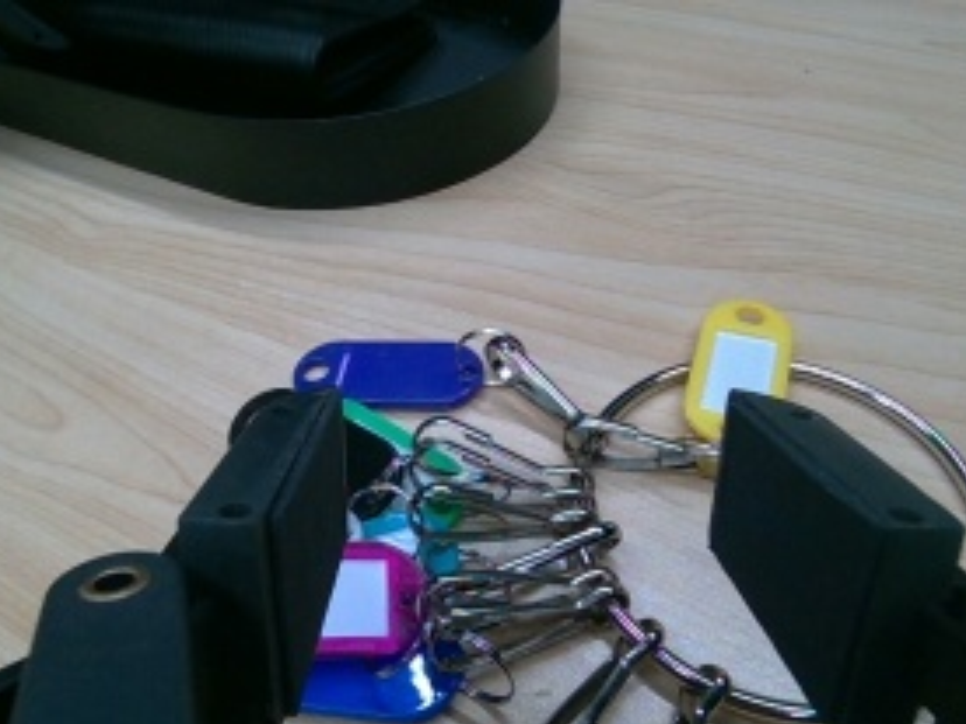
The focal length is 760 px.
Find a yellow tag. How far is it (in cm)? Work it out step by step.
Location: (743, 348)
Endpoints: (691, 370), (789, 370)
Apparent size = 789 - 691 = 98 px
True size: about 2.2 cm
Depth = focal length * true size / apparent size = 760 * 2.2 / 98 = 17.1 cm
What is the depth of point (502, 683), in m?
0.14
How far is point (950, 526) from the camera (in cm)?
6.9
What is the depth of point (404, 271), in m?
0.22
